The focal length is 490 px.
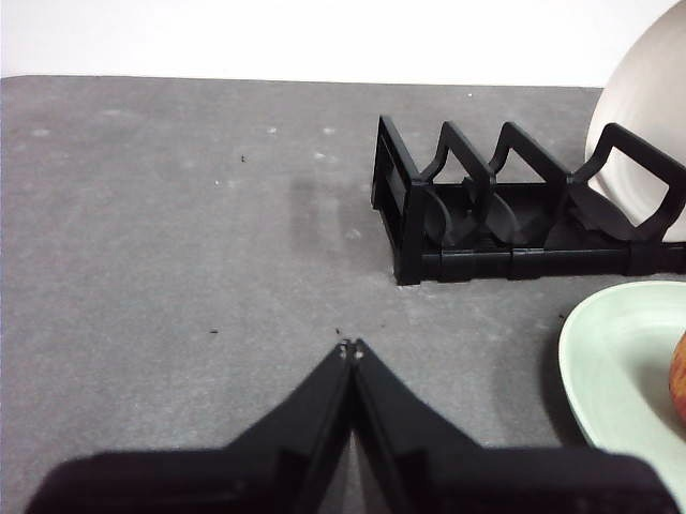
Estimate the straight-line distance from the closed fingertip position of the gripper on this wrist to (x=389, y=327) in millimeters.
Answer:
173

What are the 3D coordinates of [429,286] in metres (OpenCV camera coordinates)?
(0.054, 0.020, 0.338)

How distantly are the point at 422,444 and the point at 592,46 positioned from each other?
82.4cm

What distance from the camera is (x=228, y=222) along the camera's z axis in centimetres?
39.0

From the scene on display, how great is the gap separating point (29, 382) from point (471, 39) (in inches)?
27.17

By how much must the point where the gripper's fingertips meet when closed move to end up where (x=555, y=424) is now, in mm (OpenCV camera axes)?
(105, 59, 118)

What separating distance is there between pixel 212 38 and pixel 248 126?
206 millimetres

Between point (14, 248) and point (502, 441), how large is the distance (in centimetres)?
34.2

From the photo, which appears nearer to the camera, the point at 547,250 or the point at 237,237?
the point at 547,250

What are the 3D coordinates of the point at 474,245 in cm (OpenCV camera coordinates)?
(8.8, -0.8, 34.7)

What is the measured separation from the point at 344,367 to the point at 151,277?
25.4 cm

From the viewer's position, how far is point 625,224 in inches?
14.60

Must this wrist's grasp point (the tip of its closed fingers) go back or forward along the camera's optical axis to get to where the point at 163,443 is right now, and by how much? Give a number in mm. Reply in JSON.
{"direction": "forward", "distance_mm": 97}

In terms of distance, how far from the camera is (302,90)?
2.232 ft

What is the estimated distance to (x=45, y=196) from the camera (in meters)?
0.404

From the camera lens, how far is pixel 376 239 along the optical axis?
1.256 feet

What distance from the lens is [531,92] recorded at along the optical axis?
733 millimetres

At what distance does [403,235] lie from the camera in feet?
1.047

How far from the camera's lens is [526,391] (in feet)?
0.877

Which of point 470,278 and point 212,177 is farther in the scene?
point 212,177

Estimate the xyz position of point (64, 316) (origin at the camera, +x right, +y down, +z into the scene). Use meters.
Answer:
(-0.172, 0.035, 0.294)

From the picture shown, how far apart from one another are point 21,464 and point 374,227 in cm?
27.2

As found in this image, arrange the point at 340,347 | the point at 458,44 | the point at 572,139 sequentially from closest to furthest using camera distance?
the point at 340,347 < the point at 572,139 < the point at 458,44

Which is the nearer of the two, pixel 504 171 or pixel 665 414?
pixel 665 414

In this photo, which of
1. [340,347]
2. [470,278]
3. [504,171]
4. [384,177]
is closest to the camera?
[340,347]

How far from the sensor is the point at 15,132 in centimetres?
50.9

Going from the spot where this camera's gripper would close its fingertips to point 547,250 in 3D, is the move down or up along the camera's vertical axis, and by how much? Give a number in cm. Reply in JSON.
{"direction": "up", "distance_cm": 3.2}
